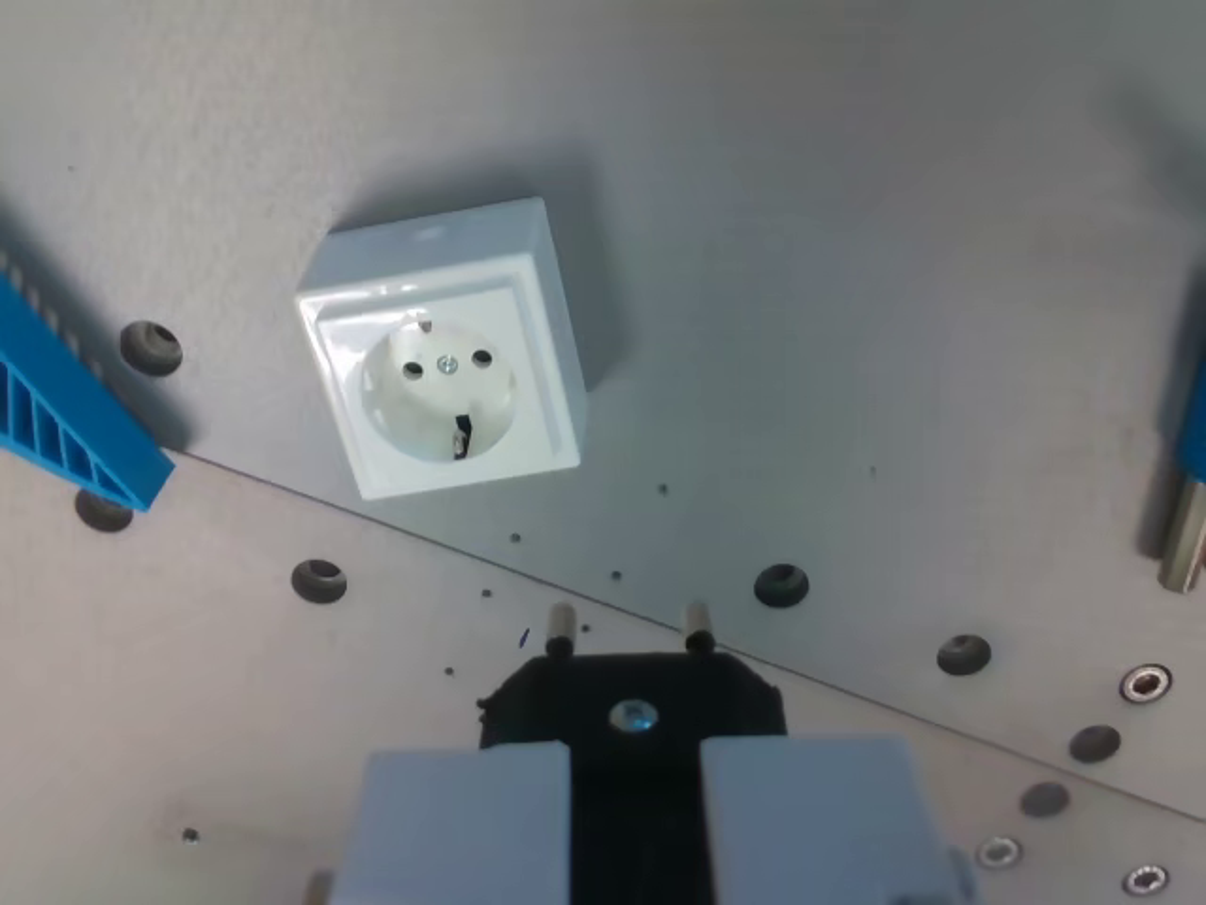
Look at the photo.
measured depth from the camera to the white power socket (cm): 30.3
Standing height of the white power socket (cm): 5.1
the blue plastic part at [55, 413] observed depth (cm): 31.5
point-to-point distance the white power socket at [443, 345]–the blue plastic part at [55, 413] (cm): 10.9
